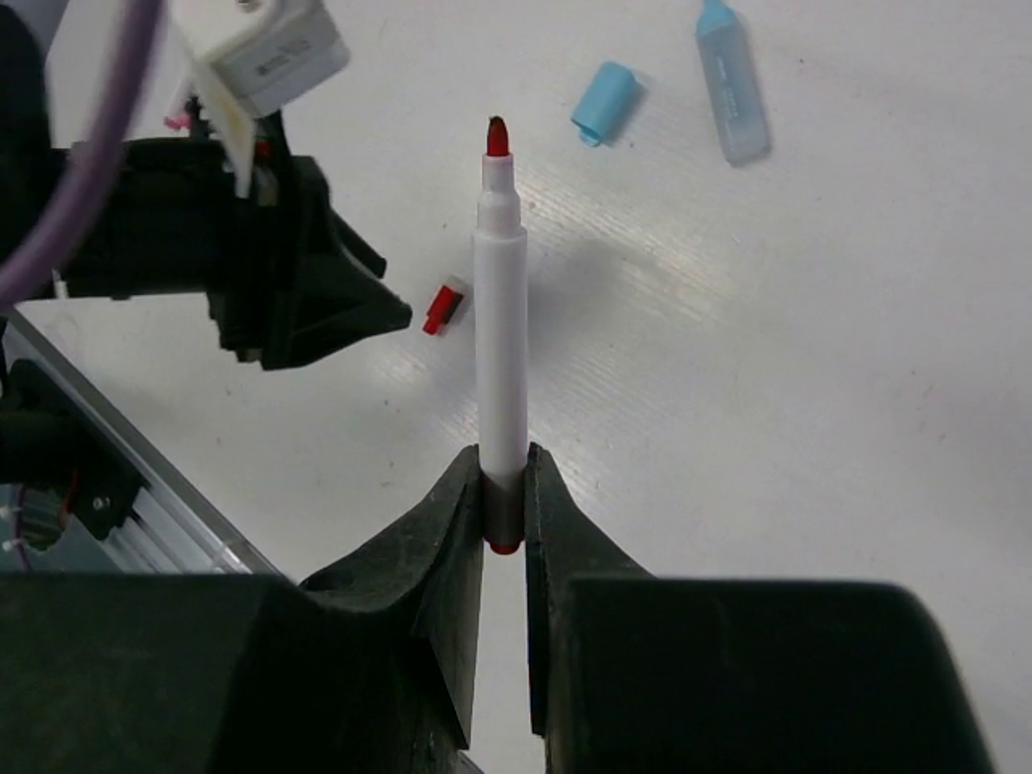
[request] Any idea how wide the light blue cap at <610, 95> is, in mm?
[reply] 26 mm
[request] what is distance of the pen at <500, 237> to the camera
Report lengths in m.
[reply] 0.10 m
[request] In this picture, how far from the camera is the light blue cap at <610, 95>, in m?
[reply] 0.37 m
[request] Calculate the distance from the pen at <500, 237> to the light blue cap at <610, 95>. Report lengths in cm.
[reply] 31 cm
